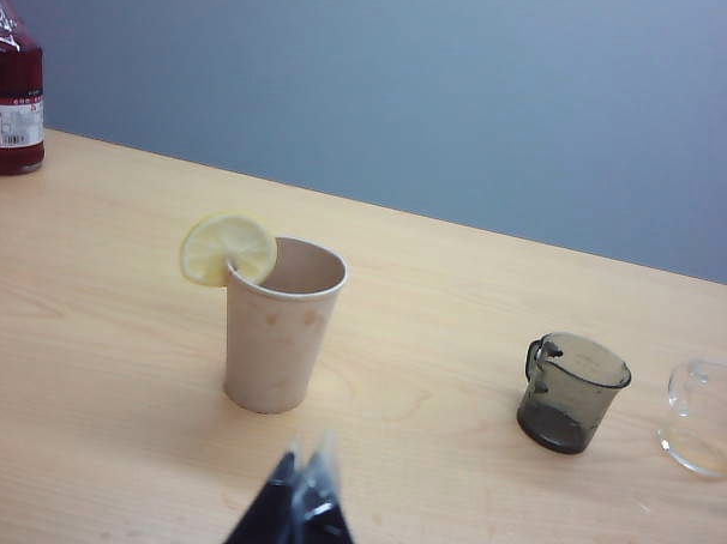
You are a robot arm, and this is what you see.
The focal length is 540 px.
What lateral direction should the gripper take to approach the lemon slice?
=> left
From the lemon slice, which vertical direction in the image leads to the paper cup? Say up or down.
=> down
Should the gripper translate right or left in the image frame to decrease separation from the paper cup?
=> left
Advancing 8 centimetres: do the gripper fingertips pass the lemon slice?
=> no
